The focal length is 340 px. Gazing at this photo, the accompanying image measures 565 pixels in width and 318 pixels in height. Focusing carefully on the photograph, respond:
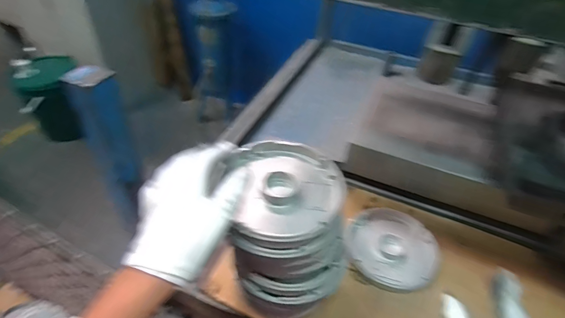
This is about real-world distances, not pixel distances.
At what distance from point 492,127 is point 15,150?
79.26 inches

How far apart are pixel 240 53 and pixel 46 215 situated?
4.797ft

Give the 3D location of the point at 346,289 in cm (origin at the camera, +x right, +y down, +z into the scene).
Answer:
(9.3, 18.9, 49.7)

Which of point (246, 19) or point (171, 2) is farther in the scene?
point (171, 2)

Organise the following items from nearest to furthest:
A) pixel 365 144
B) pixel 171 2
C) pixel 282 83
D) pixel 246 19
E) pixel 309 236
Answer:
pixel 309 236 → pixel 365 144 → pixel 282 83 → pixel 246 19 → pixel 171 2

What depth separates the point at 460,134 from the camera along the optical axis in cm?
61.5

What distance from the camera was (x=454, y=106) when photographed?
2.239 ft

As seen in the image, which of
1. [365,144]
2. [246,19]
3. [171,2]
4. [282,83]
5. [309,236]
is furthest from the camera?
[171,2]

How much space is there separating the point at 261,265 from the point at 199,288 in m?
0.158

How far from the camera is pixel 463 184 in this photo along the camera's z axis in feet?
1.793

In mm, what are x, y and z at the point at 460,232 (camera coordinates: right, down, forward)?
(294, 122, 567)

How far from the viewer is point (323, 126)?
1.004 metres

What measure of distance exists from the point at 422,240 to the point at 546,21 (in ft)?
1.237

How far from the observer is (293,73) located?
116.5 centimetres

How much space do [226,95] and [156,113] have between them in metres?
0.724

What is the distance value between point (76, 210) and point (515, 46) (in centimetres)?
240.7

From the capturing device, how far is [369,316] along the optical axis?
0.476m

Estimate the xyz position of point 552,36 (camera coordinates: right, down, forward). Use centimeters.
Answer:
(20.6, -9.3, 26.1)

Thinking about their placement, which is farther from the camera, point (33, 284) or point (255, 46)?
point (255, 46)

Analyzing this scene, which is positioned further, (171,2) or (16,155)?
(171,2)

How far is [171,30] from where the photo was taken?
2.142 m

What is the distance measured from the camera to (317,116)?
3.373 ft

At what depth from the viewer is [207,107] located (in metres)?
1.931
